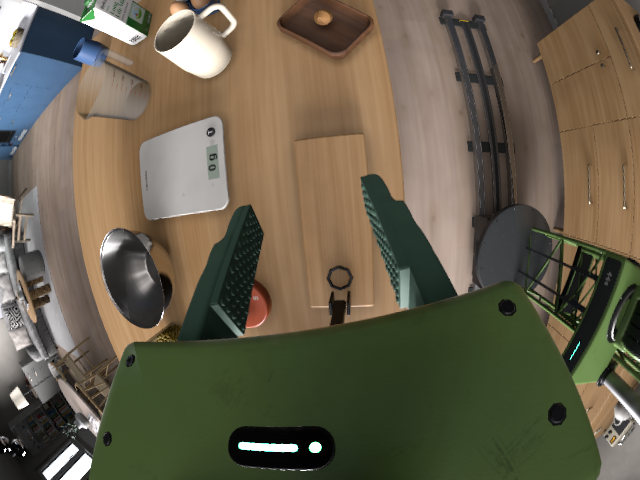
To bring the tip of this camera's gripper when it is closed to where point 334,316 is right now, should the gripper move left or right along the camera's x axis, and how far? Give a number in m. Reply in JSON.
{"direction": "right", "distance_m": 0.026}

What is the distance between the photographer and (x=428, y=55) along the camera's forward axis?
1036mm

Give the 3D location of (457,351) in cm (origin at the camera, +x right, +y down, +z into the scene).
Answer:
(2.5, 2.0, 3.7)

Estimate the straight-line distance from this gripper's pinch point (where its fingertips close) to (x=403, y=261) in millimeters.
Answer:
82

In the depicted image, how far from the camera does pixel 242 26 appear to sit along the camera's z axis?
0.35 m

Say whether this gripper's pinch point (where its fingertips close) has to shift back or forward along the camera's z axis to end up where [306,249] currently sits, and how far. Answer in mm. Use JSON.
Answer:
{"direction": "forward", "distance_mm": 254}

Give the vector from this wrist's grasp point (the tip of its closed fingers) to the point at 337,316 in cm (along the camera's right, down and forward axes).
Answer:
(3.0, 12.8, 18.6)

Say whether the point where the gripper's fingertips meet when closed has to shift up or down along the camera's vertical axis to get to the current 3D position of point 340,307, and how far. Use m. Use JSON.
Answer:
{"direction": "down", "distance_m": 0.122}

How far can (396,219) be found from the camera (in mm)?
91

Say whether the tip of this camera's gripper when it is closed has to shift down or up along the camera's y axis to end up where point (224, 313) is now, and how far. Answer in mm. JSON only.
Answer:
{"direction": "down", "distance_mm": 50}

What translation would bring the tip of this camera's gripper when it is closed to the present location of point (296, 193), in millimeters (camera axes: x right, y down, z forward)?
(-32, -52, 256)

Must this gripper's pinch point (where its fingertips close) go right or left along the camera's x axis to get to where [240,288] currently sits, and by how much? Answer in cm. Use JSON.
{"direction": "left", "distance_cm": 2.7}

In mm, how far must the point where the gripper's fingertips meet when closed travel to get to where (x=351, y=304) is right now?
299

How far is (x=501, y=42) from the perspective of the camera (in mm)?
913

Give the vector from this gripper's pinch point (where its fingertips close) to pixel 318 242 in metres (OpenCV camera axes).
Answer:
(0.004, 0.027, 0.248)

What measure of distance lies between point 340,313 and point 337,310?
1.0 centimetres

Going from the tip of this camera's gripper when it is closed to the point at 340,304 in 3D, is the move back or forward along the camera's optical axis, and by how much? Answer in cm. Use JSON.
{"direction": "forward", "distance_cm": 22.0}

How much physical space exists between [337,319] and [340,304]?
4.3cm

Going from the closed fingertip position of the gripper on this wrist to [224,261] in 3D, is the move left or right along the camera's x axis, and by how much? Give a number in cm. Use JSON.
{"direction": "left", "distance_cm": 3.3}
